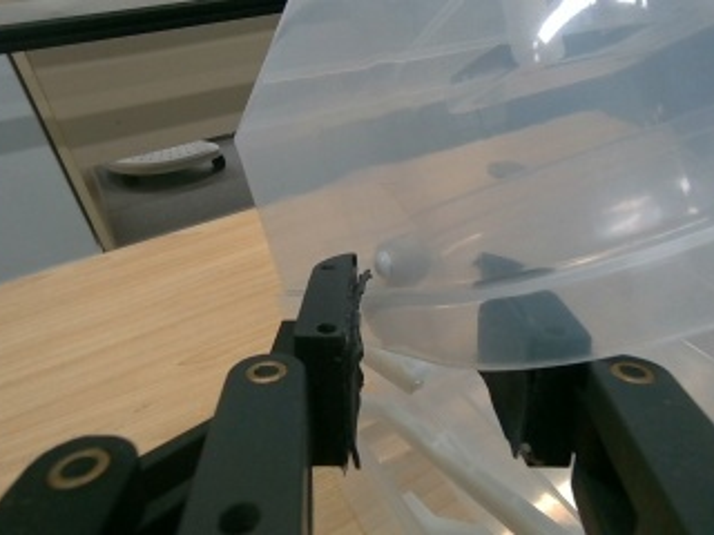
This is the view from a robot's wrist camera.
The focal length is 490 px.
(1) How far from the camera would you say point (x=230, y=375) is?
Solution: 2.8 inches
(2) Looking at this photo, is point (x=112, y=290) or point (x=411, y=317) farther from where the picture was taken?
Solution: point (x=112, y=290)
(3) Is point (x=76, y=284) more in the foreground than point (x=641, y=415)? True or false?
Solution: false
